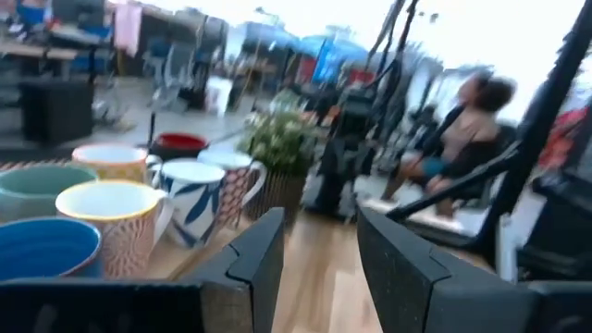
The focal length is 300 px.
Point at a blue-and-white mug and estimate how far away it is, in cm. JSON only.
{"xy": [186, 177], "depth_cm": 38.0}
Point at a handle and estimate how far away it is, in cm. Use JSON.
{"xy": [257, 166], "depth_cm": 51.6}
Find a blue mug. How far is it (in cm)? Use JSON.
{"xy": [50, 245], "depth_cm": 24.9}
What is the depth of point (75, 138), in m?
3.03
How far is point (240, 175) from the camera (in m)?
0.47
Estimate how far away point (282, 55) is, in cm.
472.3
